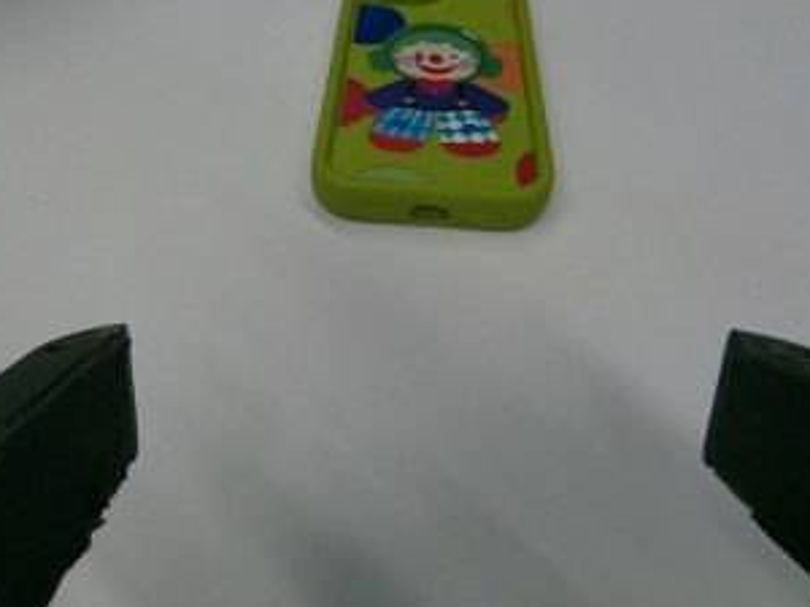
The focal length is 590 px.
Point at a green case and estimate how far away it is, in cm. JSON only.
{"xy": [430, 144], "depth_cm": 18.8}
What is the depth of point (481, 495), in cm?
13.5
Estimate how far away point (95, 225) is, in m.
0.185
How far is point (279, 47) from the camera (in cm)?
23.9
